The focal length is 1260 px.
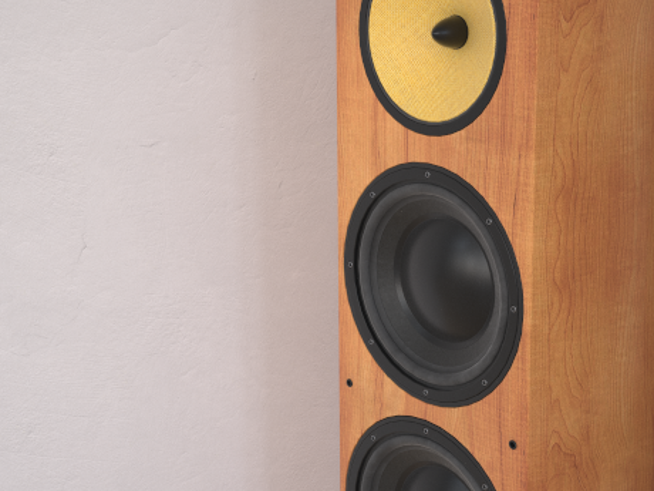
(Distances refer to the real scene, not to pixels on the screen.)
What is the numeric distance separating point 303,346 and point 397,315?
35cm

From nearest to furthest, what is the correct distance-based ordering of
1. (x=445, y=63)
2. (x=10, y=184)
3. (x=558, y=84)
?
(x=558, y=84) → (x=445, y=63) → (x=10, y=184)

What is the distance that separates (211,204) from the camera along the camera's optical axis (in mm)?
1422

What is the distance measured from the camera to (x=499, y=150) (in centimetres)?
103

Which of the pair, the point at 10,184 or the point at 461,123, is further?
the point at 10,184

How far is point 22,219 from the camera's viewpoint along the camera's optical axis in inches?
52.3

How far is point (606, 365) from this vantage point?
1086 millimetres

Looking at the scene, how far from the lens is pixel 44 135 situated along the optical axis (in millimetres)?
1321

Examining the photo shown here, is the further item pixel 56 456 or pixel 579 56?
pixel 56 456

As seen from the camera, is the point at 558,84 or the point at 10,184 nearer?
the point at 558,84

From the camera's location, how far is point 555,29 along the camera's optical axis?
3.25 feet

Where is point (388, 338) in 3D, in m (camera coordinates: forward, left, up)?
(1.18, -0.06, -0.09)

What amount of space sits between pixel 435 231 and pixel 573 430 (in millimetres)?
208

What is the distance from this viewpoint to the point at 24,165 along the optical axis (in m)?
1.32

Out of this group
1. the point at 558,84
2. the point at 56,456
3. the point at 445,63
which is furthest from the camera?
the point at 56,456

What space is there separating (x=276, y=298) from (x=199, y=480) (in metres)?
0.23

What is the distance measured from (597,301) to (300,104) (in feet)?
1.65

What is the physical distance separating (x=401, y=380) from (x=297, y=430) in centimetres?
40

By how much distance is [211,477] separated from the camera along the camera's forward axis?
1.50m

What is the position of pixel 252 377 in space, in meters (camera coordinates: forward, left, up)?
(1.49, 0.09, -0.16)

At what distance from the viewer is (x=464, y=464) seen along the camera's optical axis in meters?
1.12

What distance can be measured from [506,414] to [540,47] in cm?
31

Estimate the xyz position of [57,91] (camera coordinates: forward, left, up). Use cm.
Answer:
(132, 28, 16)
